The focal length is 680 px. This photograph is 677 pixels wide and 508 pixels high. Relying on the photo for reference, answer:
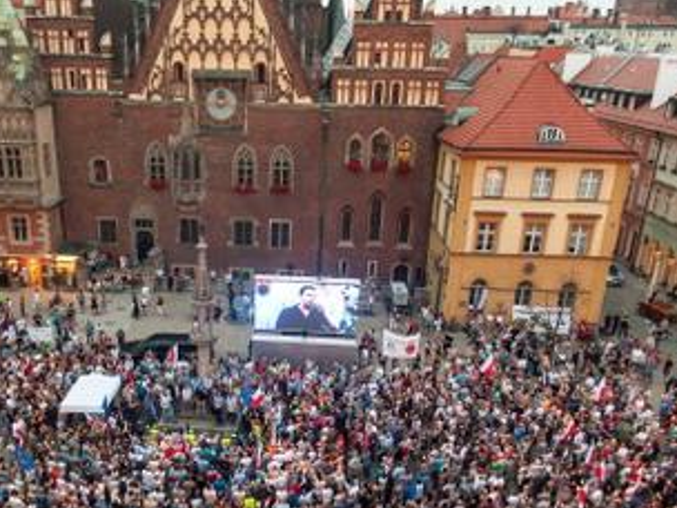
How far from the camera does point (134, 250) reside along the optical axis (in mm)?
40883

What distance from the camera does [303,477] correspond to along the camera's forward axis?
18.9 m

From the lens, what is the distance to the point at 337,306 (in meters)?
30.0

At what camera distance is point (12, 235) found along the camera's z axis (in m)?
37.9

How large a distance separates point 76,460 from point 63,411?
3.14 meters

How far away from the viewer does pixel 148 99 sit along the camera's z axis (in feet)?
126

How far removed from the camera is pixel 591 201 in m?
34.6

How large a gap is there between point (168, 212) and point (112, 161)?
4392mm

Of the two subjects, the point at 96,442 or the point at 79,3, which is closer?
the point at 96,442

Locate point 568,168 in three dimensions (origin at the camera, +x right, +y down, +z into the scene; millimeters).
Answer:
(10815, -4033, 34205)

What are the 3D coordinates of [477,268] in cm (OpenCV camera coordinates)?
(690, 78, 3560)

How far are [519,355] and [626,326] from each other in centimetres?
847

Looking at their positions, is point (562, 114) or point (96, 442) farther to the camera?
point (562, 114)

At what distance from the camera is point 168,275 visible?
40492 millimetres

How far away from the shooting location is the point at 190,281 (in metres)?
39.8

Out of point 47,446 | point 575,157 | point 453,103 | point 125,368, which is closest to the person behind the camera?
point 47,446

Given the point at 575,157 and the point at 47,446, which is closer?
the point at 47,446

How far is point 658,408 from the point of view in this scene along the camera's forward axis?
27496 mm

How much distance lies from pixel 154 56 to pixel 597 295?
26.8 meters

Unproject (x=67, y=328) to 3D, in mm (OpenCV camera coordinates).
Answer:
(-13025, 3578, 31474)

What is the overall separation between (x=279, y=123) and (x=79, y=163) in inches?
479

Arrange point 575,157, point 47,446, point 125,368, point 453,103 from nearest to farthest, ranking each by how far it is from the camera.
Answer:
point 47,446
point 125,368
point 575,157
point 453,103

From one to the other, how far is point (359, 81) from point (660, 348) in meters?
20.2
